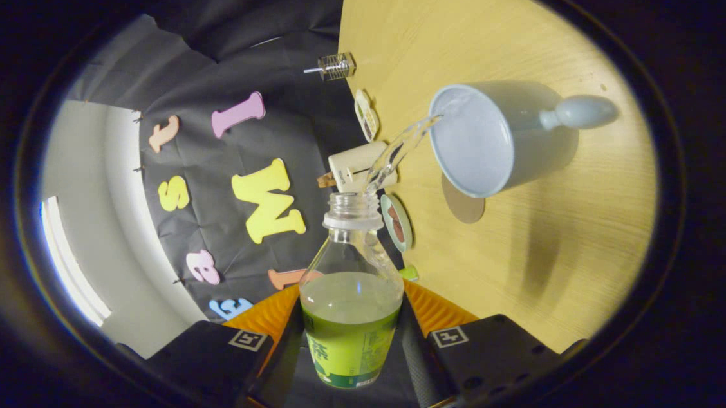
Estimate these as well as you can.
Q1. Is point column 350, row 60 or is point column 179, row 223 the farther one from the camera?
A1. Point column 179, row 223

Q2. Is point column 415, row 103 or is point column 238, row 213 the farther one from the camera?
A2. Point column 238, row 213

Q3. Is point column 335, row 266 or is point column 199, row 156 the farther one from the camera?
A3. Point column 199, row 156

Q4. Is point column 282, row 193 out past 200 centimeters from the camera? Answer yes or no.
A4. No

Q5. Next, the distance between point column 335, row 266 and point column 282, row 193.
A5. 78.6 centimeters

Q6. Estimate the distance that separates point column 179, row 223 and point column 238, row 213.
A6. 45.7 centimeters

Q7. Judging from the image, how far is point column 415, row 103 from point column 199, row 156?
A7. 100.1 centimeters

